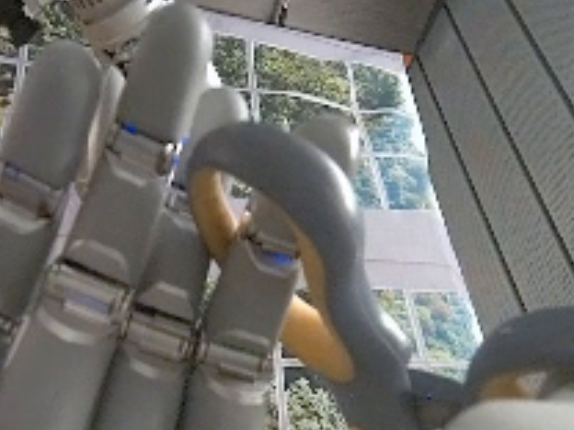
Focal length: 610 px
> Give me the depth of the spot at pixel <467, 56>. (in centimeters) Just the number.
231.3
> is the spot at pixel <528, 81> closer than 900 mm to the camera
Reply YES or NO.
NO
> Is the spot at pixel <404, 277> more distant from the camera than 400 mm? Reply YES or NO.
YES
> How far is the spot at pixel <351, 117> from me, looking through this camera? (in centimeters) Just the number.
116.8
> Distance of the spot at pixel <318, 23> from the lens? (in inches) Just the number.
93.5
